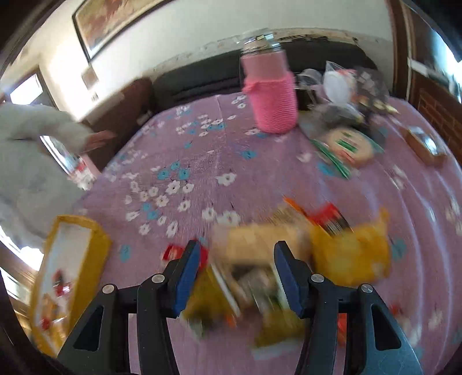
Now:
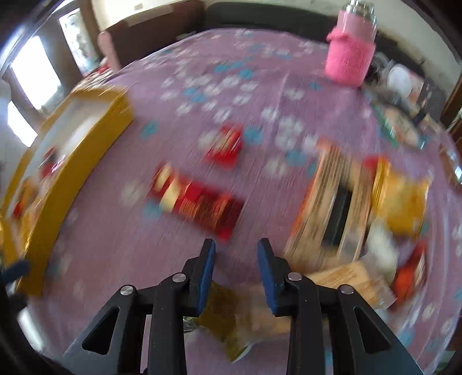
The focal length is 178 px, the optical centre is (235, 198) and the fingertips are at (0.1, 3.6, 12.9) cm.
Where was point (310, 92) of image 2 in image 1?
[244, 164]
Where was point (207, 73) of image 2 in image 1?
[154, 183]
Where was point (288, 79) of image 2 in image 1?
[220, 161]
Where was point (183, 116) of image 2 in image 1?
[145, 235]
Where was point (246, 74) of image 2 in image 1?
[183, 174]
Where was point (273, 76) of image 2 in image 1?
[206, 164]
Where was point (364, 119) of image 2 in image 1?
[303, 164]
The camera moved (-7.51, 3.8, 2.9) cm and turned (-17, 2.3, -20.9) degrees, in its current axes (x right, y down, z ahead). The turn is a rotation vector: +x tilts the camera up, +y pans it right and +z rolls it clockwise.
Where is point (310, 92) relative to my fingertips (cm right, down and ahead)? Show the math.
In image 1: (244, 164)
Lens distortion: too large to triangulate
Depth by eye ≈ 20.6 cm
Right of the camera ≈ 10.8 cm
Down from the camera ≈ -15.2 cm
From the fingertips = (right, down, depth) - fingertips = (10.8, -15.2, 20.6) - (0.1, 3.6, 12.9) = (10.7, -18.8, 7.7) cm
Between the fingers? no
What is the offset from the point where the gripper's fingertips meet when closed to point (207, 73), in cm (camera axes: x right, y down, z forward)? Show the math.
In image 1: (154, 183)
Lens distortion: significant, but it mostly cancels in the depth
With the camera's turn undone = (154, 183) rotated by (17, -2.3, 20.9) degrees = (159, 93)
Parallax in x = 159 - 207 = -48 px
Pixels from centre = 159 - 235 = -76 px
Depth = (focal length · move right - pixels from centre · move ahead) / parallax = (178 · (-7.51) - (-76) · 2.9) / (-48) = (-1336.78 - (-220.4)) / (-48) = -1116.38 / (-48) = 23.3 cm
Right of the camera ≈ -4.5 cm
Down from the camera ≈ -20.3 cm
From the fingertips = (right, down, depth) - fingertips = (-4.5, -20.3, 23.3) - (0.1, 3.6, 12.9) = (-4.6, -23.9, 10.4) cm
Between the fingers? no
